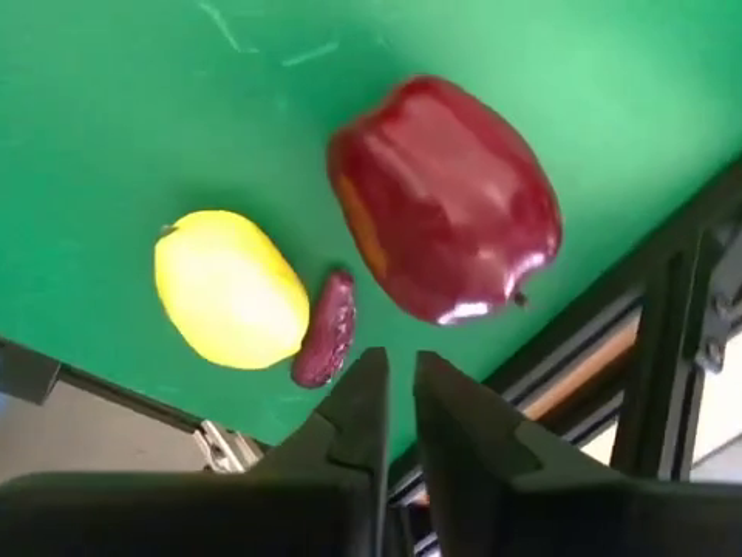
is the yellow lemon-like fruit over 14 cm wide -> No.
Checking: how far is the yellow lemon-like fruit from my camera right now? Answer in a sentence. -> Measured from the camera, the yellow lemon-like fruit is 18.0 cm away.
